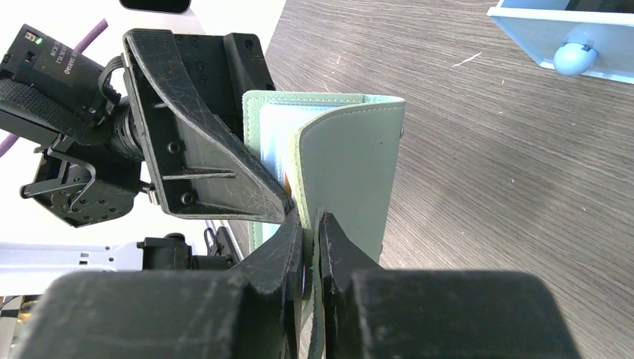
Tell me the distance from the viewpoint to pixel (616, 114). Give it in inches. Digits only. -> 7.5
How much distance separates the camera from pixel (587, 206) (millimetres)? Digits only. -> 192
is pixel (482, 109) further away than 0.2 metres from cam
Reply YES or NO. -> YES
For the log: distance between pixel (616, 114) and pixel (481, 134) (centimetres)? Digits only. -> 8.0
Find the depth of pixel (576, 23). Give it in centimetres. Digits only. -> 15.0
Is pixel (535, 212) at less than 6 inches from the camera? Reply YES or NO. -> NO
